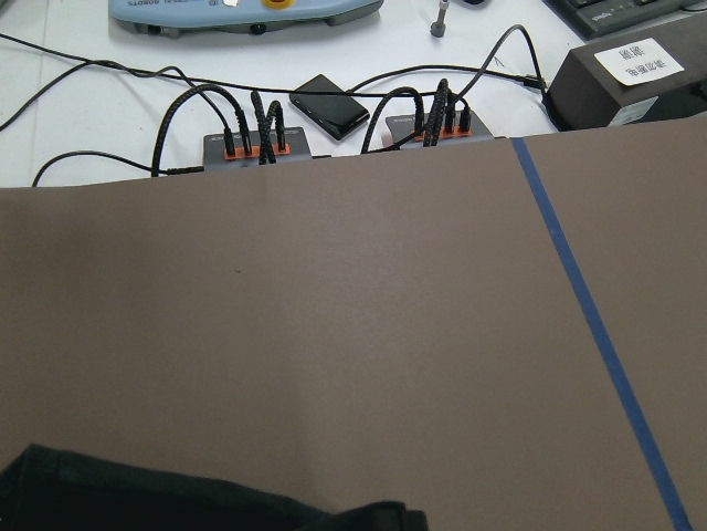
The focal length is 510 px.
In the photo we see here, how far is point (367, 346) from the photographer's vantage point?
0.30m

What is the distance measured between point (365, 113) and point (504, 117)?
152mm

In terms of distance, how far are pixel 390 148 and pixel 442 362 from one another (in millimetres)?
230

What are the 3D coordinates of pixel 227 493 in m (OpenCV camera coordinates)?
(-0.061, 0.110, 0.244)

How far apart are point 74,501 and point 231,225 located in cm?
17.3

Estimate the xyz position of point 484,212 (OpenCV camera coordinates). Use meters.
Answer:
(0.090, -0.036, 0.357)

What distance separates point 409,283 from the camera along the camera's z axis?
32.5 cm

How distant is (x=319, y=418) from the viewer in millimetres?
278

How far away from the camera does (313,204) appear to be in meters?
0.35

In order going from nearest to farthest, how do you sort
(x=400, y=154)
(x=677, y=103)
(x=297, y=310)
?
(x=297, y=310) < (x=400, y=154) < (x=677, y=103)

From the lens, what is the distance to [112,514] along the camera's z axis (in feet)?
0.80

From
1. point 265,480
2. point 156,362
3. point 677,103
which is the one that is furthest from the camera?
point 677,103

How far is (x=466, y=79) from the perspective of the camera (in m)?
0.57

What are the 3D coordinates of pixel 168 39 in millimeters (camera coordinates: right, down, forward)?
(-203, -244, 554)

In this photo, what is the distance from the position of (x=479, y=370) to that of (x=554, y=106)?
14.42 inches

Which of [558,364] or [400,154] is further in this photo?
[400,154]

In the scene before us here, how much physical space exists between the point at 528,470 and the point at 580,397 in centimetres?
5.6

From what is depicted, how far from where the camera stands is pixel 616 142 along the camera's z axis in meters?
0.40

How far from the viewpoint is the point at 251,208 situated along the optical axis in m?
0.34

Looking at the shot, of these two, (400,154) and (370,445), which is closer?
(370,445)

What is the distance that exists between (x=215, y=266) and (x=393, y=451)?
0.15m

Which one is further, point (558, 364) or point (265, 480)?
point (558, 364)

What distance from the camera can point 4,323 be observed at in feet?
0.94
